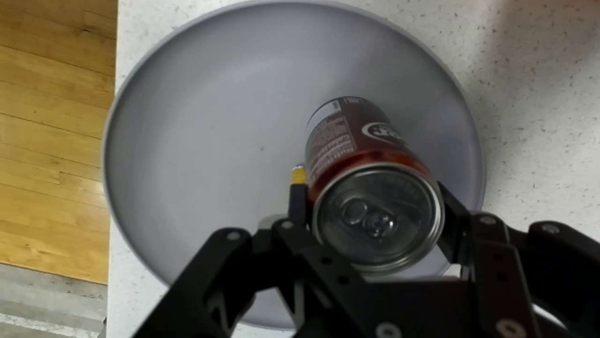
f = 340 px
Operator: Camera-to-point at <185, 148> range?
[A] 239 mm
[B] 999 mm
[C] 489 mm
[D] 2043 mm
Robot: A
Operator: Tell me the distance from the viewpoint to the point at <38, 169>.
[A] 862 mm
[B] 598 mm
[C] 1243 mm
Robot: C
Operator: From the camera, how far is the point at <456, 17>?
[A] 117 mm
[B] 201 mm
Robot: B
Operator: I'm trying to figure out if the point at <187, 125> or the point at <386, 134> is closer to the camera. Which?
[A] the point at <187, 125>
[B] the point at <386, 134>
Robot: B
